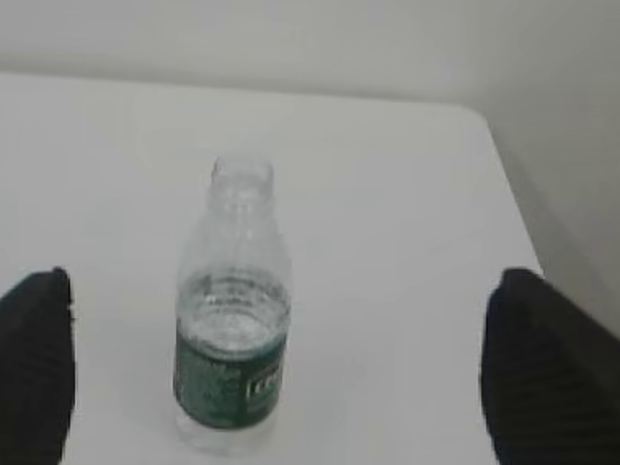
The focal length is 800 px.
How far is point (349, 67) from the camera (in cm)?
75.7
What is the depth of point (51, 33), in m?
0.745
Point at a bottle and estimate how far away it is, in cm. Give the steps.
Location: (234, 310)
Edges: (175, 300), (291, 303)
Size in pixels = √((291 - 175)² + (303 - 300)²) = 116 px
Actual size ≈ 5.9 cm
Depth = focal length × actual size / size in pixels = 800 × 5.9 / 116 = 40.7 cm
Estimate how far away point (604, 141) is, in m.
0.791
